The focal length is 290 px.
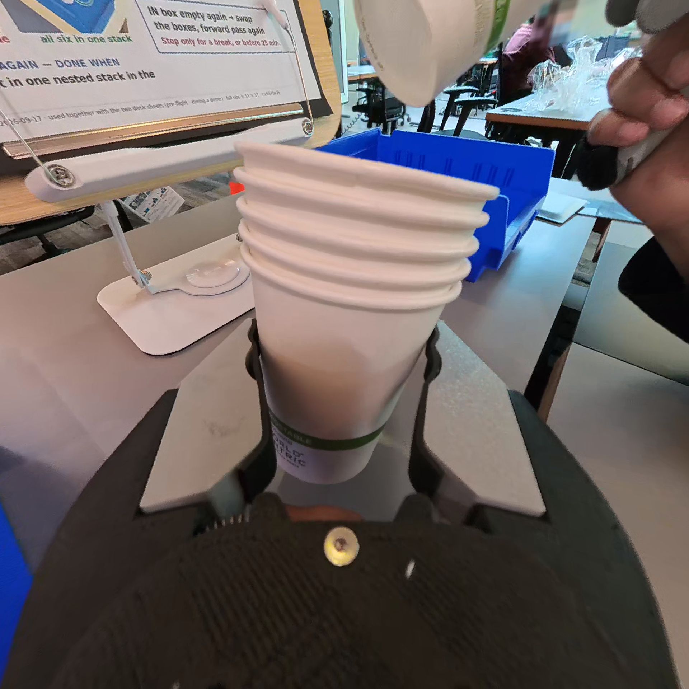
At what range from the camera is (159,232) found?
1.481 feet

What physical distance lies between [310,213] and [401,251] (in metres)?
0.025

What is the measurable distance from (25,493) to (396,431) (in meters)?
0.250

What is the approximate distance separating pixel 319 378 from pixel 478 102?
2.315 meters

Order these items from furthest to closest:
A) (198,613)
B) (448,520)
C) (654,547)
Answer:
(654,547) → (448,520) → (198,613)

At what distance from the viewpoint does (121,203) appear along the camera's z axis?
1.839 meters

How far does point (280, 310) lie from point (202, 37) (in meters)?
0.257

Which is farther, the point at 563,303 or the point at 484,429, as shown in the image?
the point at 563,303

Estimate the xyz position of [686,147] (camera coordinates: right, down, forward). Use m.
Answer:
(0.206, -0.119, 0.175)

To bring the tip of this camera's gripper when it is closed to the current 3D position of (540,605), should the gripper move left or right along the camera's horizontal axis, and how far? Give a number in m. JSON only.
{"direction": "right", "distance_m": 0.030}

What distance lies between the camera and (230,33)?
223mm

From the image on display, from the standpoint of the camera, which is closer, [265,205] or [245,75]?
[265,205]

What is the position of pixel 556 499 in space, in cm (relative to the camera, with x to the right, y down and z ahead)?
(4.4, 3.2, 6.0)

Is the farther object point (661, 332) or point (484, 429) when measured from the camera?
point (661, 332)

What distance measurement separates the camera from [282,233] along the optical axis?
78 mm

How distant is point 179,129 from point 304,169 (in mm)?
211

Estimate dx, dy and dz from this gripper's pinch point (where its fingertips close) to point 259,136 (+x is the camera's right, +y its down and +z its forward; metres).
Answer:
(-0.068, -0.152, 0.079)

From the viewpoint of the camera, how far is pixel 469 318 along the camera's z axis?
0.304 metres

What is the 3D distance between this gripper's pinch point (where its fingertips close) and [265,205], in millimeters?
79

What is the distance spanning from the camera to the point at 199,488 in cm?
6.2

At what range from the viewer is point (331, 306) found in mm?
85

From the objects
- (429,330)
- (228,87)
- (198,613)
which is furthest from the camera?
(228,87)

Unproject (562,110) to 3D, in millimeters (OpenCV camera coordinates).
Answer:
(1053, -1129, 1393)

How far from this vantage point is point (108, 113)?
18.5cm

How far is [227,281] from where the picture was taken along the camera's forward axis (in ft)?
1.118

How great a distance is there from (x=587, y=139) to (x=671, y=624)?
0.288 meters

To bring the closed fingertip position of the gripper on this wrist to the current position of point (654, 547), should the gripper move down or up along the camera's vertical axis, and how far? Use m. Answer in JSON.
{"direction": "down", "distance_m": 0.131}
